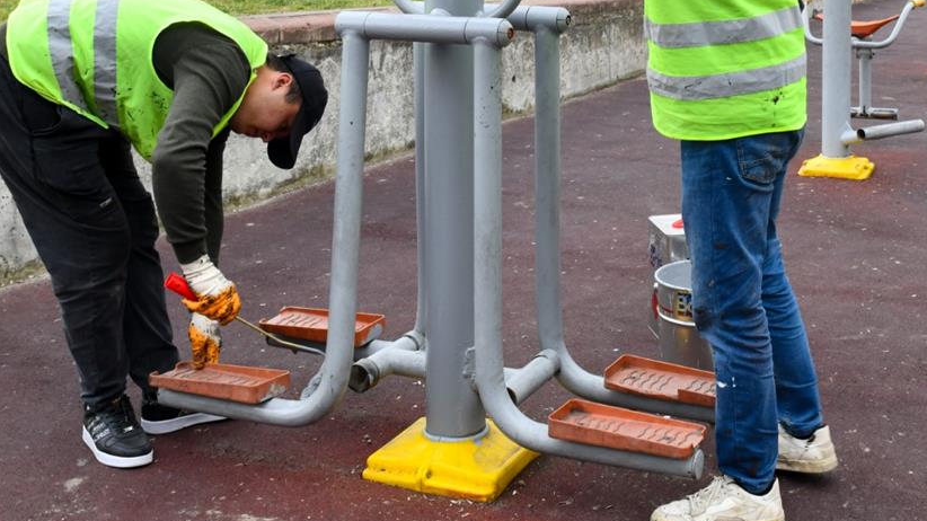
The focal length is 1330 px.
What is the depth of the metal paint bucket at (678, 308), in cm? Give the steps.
Opposite edges: (671, 262), (696, 368)
True span ≈ 33.7 cm
Span in the image = √((696 - 671)² + (368 - 262)²) = 109 px
Depth = focal length × true span / span in the image = 1330 × 33.7 / 109 = 411.2 cm
